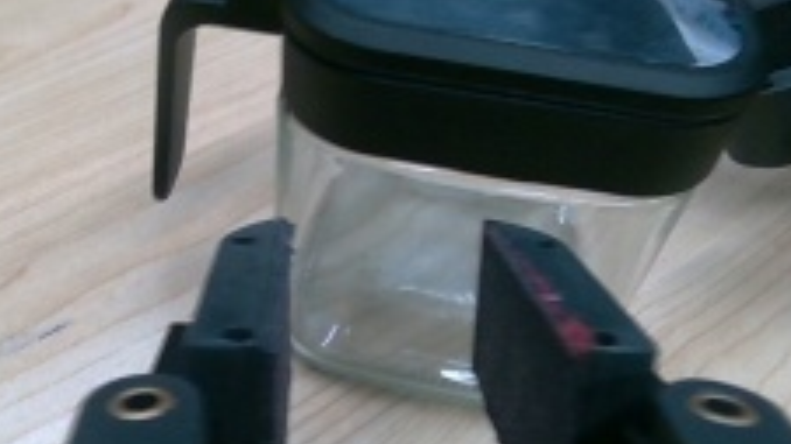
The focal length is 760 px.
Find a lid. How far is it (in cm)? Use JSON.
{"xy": [519, 40], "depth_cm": 11.1}
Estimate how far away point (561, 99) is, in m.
0.11
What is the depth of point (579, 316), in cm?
7.9
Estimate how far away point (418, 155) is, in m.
0.12
